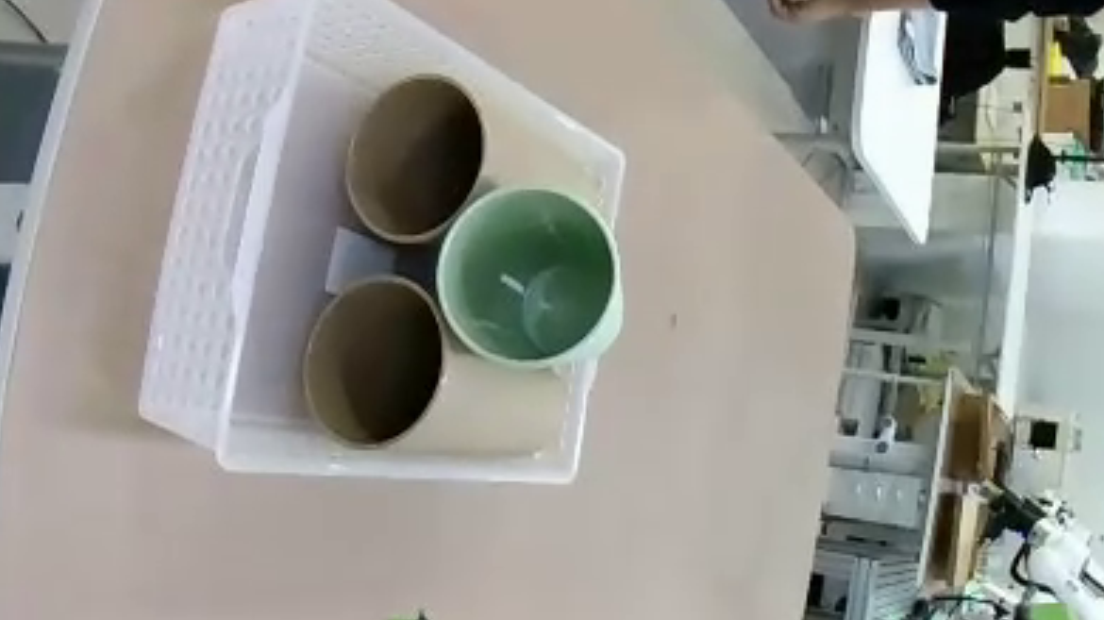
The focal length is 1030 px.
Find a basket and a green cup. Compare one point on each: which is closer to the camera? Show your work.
Basket: at (227, 199), depth ≈ 41.0 cm
Green cup: at (527, 276), depth ≈ 52.1 cm
Comparison: 41.0 < 52.1
Answer: basket
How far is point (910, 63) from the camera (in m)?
1.745
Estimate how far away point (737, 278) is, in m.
1.024
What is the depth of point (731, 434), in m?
1.054
